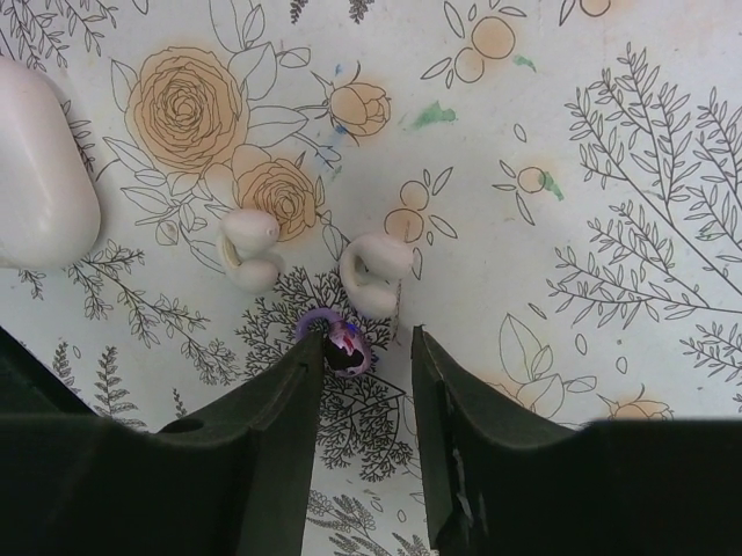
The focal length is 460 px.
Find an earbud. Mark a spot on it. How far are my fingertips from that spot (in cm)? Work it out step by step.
Where the fingertips would meet: at (367, 341), depth ~ 14.9 cm
Earbud: at (387, 260), depth ~ 14.2 cm
Forward = object depth - fingertip depth = 14.2 - 14.9 = -0.7 cm
Right of the fingertips ~ 0.6 cm
Down from the fingertips ~ -2.6 cm
Total distance = sqrt(forward**2 + right**2 + down**2) = sqrt((-0.7)**2 + 0.6**2 + (-2.6)**2) = 2.8 cm
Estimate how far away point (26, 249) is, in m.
0.14
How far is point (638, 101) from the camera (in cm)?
13.3
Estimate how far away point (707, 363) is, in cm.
14.8
